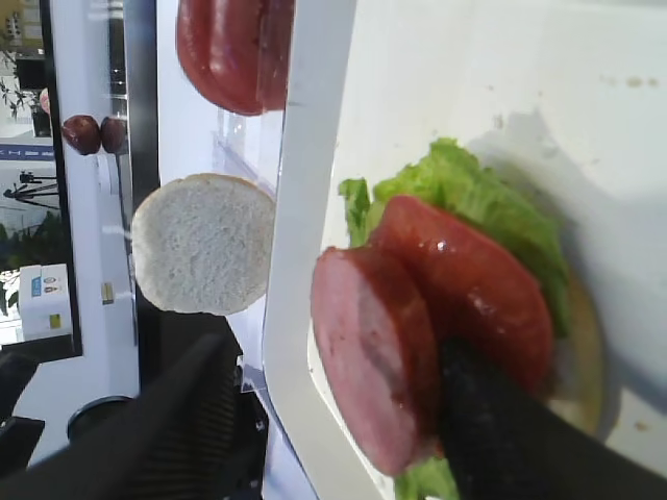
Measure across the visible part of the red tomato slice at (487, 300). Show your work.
Real size ≈ 5.3 cm
Edge pixels: (375, 230), (552, 342)
Size in the image = √((552 - 375)² + (342 - 230)²) = 209 px
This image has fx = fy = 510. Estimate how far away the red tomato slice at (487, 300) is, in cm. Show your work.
Distance from the camera = focal length × real size / size in the image = 510 × 5.3 / 209 = 12.9 cm
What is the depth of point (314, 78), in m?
0.226
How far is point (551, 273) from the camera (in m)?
0.122
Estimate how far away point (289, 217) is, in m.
0.254
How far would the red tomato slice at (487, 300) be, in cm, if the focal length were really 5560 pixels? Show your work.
Distance from the camera = focal length × real size / size in the image = 5560 × 5.3 / 209 = 141.0 cm
